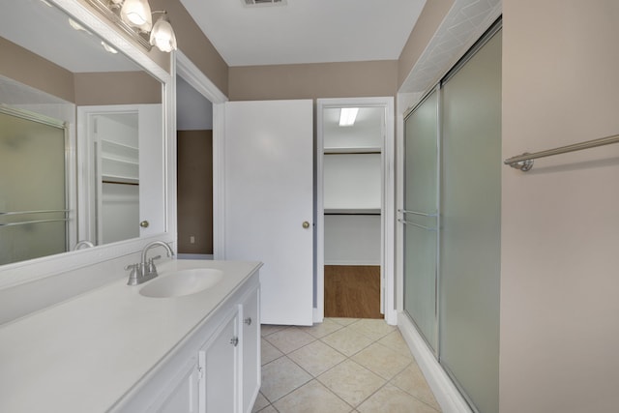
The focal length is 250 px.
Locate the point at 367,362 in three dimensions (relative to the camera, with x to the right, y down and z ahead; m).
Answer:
(0.41, 1.12, 1.78)

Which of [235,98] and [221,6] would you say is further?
[235,98]

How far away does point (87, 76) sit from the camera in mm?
992

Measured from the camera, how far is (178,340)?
2.03ft

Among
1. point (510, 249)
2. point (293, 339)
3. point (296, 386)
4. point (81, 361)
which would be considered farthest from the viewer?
point (293, 339)

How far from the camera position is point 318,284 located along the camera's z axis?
7.79ft

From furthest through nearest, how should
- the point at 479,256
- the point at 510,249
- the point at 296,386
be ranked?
the point at 296,386
the point at 479,256
the point at 510,249

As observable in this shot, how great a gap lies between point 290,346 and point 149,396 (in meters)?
1.60

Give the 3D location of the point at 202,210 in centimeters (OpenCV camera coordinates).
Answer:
(-181, 7, 421)

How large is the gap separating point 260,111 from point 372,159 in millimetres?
2597

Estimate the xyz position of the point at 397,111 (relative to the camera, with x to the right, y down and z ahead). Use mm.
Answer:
(808, -866, 2273)

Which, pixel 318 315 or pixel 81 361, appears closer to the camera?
pixel 81 361

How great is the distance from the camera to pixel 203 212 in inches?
166

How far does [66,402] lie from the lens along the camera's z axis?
1.40ft

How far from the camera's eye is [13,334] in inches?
25.1

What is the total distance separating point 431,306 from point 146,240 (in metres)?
1.78

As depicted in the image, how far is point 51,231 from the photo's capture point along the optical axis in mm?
860

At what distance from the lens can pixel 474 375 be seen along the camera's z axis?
46.2 inches

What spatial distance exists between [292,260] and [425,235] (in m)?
1.13

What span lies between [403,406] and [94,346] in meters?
1.55

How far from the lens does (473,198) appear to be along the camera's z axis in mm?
1184

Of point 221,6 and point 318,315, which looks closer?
point 221,6

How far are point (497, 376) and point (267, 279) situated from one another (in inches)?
67.3
